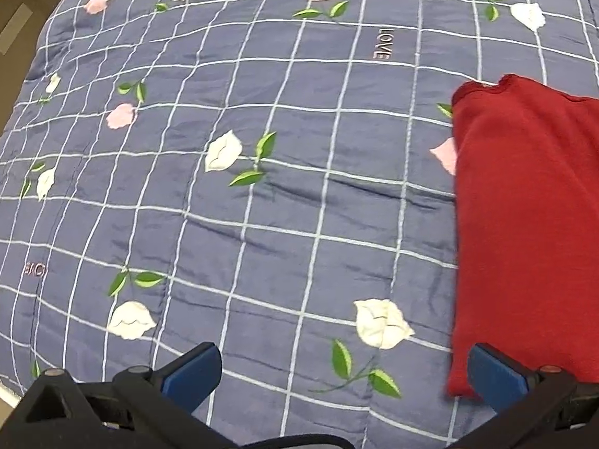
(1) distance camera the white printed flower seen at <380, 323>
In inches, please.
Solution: Its depth is about 12.1 inches.
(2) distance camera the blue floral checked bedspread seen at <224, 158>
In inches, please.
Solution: Its depth is about 14.7 inches.
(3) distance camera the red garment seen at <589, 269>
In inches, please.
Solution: Its depth is about 10.8 inches.
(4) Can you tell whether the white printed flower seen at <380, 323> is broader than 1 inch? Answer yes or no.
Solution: Yes.
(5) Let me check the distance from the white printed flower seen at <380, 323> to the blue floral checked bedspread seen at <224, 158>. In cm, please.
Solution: ~22.5 centimetres
